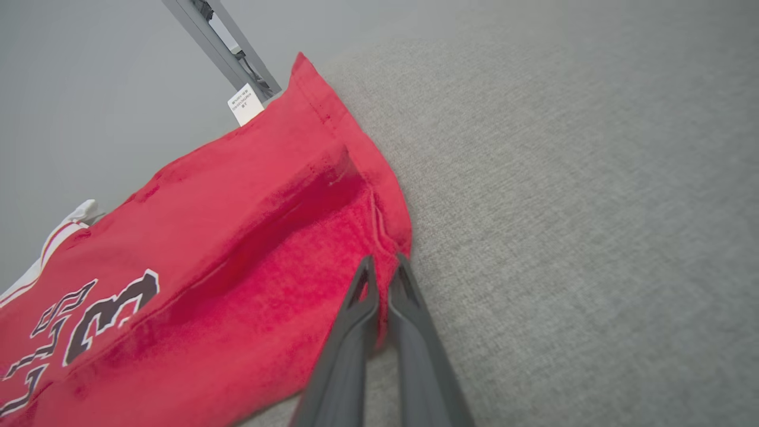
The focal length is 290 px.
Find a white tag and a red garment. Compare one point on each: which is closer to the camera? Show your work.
White tag: pixel (246, 107), depth ≈ 24.3 cm
Red garment: pixel (227, 251), depth ≈ 11.9 cm
Depths: 11.9 < 24.3
Answer: red garment
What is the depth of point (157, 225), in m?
0.200
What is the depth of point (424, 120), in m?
0.152
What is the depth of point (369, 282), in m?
0.088
